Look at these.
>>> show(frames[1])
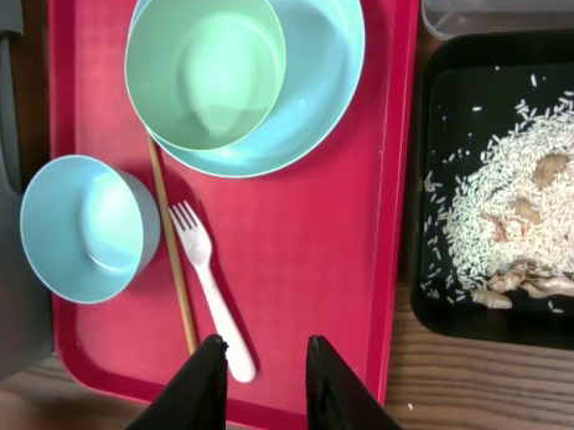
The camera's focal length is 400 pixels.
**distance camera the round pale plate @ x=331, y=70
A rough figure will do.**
The round pale plate @ x=331, y=70 sits about 0.29 metres away.

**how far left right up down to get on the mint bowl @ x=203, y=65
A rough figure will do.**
Just 0.05 metres left and 0.04 metres up.

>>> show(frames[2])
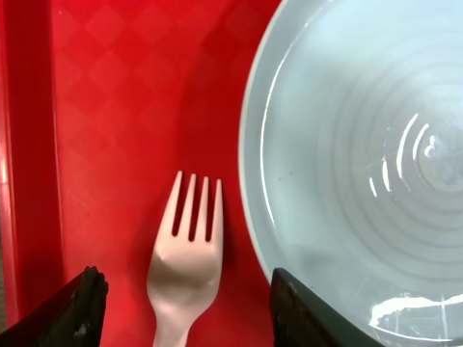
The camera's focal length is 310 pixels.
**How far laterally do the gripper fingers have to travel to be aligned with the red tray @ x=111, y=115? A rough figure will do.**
Probably 0.03 metres left.

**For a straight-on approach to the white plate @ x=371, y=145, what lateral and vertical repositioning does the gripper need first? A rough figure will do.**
Roughly 0.07 metres right and 0.03 metres up.

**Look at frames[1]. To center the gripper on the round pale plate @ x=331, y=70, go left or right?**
The round pale plate @ x=331, y=70? right.

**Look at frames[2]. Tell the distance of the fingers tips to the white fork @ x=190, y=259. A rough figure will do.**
Close to 0.02 metres.

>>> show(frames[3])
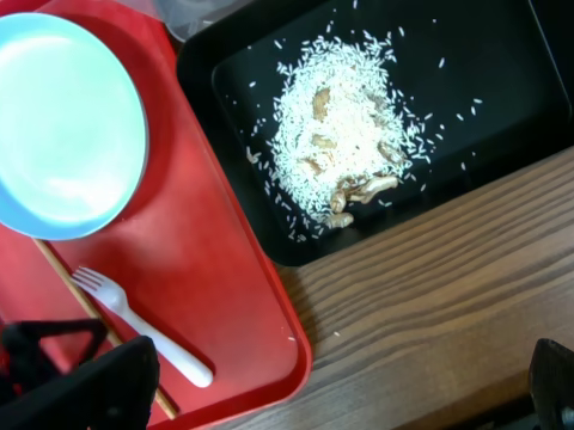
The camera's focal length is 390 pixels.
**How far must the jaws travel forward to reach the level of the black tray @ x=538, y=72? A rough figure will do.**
Around 0.24 metres forward.

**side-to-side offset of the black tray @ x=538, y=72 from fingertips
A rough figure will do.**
0.15 metres right or so.

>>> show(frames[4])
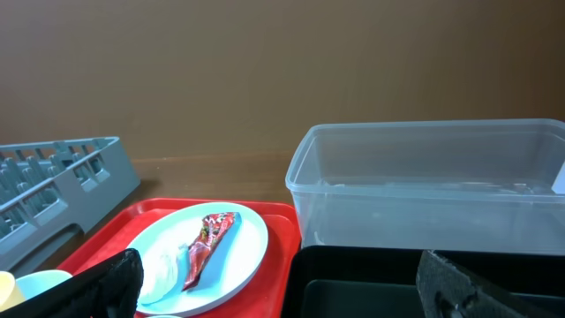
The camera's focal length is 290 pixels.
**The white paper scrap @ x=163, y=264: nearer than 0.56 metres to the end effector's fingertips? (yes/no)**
yes

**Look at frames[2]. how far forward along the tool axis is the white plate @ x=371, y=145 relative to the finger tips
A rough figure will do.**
Approx. 0.05 metres.

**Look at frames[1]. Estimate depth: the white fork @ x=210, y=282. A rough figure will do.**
0.33 metres or so.

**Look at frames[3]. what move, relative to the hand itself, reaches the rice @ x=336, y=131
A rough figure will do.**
That's 0.01 metres left, 0.00 metres up and 0.24 metres forward.

